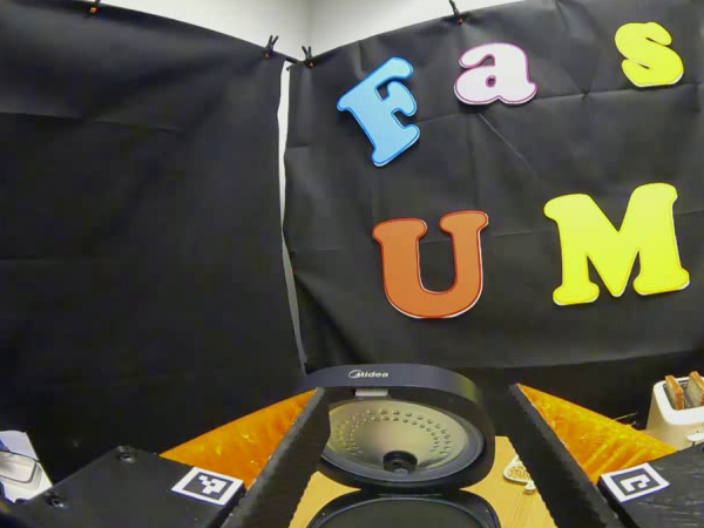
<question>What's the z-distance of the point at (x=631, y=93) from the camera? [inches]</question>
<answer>24.4 inches</answer>
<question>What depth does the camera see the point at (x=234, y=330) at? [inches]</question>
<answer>38.8 inches</answer>
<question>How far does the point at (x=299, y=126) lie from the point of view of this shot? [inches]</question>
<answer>44.3 inches</answer>
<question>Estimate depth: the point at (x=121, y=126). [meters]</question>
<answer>0.729 meters</answer>
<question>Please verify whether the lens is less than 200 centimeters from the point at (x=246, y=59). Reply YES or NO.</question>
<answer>YES</answer>
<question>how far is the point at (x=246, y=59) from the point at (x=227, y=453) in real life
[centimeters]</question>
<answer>122.3 centimeters</answer>
